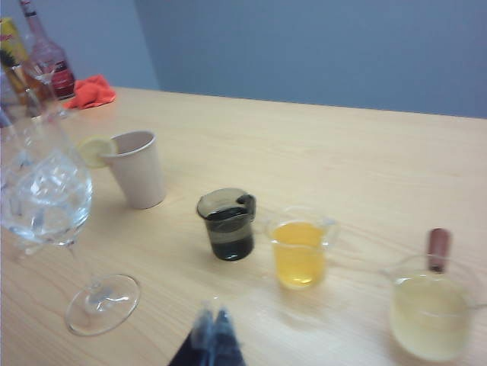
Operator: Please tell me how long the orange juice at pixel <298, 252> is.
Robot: The actual length of the orange juice at pixel <298, 252> is close to 2.5 inches.
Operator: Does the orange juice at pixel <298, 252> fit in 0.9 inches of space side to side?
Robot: no
